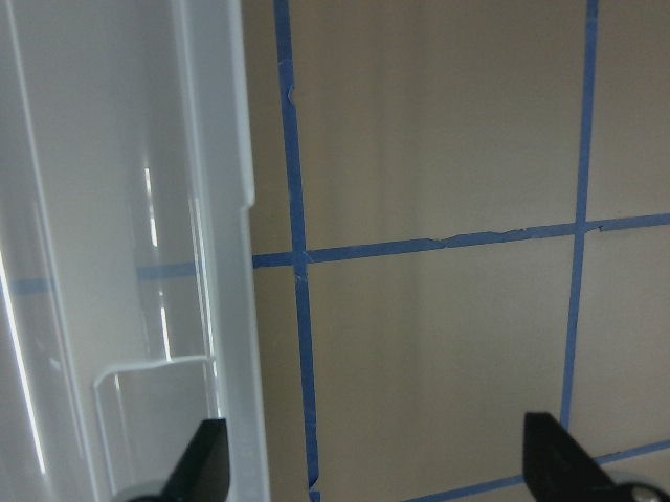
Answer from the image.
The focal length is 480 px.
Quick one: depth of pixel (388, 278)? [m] Close to 0.38 m.
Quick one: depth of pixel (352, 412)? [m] Close to 0.40 m.
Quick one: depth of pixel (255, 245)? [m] Close to 0.35 m.
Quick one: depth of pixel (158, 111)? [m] Close to 0.32 m.
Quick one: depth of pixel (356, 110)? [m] Close to 0.34 m.
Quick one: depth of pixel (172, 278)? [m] Close to 0.34 m.
